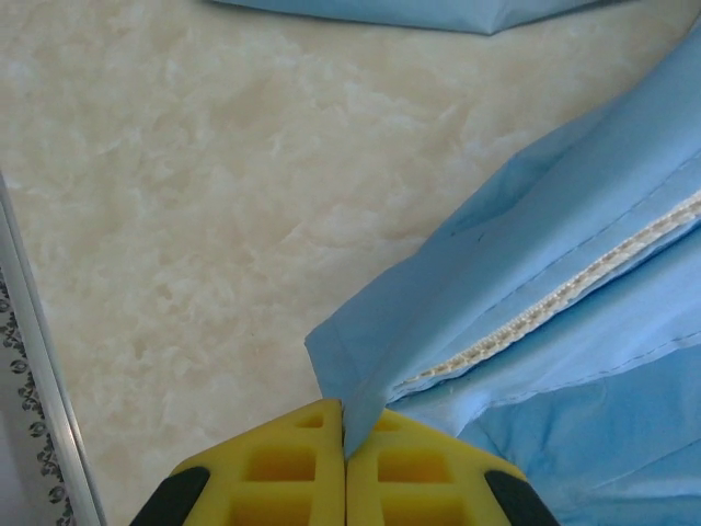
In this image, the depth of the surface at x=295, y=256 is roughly 29.8 cm.
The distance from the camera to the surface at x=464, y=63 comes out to 27.7 cm.
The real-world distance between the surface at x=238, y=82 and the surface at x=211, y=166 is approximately 6.3 cm.
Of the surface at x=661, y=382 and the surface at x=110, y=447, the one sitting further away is the surface at x=110, y=447.
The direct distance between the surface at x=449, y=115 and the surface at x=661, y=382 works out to 20.3 cm.
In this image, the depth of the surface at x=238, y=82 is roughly 31.0 cm.
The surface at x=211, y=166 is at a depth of 31.3 cm.
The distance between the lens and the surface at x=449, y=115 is 27.8 cm.
